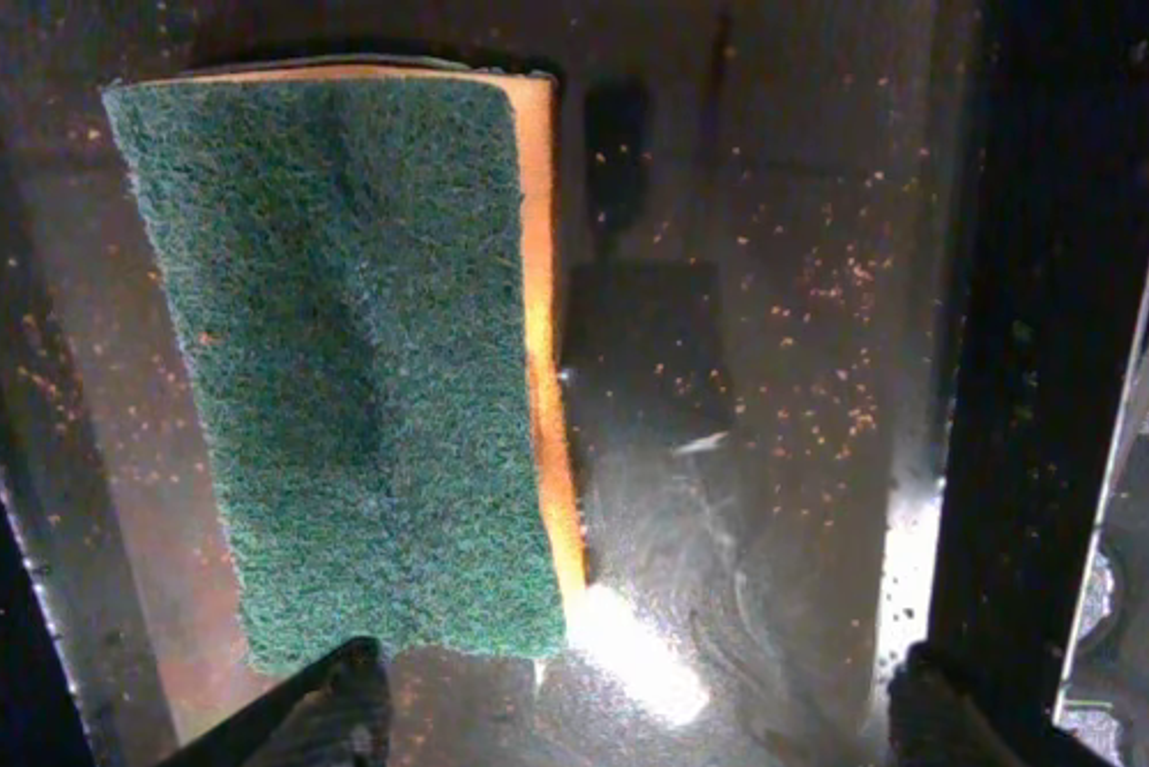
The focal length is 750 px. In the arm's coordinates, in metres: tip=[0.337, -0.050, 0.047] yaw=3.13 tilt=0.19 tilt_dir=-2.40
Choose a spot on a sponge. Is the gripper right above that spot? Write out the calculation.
Sponge: at (346, 183)
Spot straight below the gripper: (597, 499)
Gap right in the image ~ -0.034 m
Gap up in the image ~ 0.060 m
Image right, in the arm's axes = (cos(yaw), sin(yaw)) = (cos(3.13), sin(3.13)) = (-1.000, 0.012)
Image up, in the arm's axes = (-sin(yaw), cos(yaw)) = (-0.012, -1.000)
Move = gap right * image right + gap up * image up = -0.034 * (-1.000, 0.012) + 0.060 * (-0.012, -1.000) = (0.033, -0.060) m
Goal = tip + move = (0.337, -0.050) + (0.033, -0.060) = (0.370, -0.110) m
Distance to move = sqrt(0.033**2 + (-0.060)**2) = 0.068 m
Lined up (within 0.02 m)? 0.068 >= 0.02, so no
